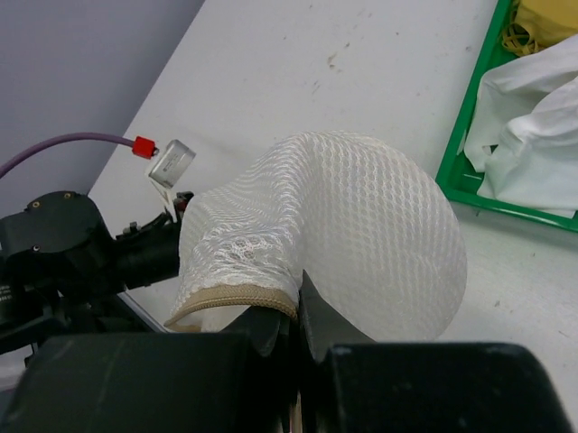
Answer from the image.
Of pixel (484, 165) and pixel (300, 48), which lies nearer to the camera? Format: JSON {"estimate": "pixel (484, 165)"}
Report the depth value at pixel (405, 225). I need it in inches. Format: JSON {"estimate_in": 6.8}
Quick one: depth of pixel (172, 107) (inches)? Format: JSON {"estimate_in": 24.0}
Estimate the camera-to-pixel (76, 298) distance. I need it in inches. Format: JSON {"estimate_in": 12.4}
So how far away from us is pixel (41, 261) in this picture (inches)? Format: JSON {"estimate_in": 10.4}
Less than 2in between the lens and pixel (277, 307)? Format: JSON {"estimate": false}
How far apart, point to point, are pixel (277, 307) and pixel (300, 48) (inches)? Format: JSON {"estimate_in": 20.9}
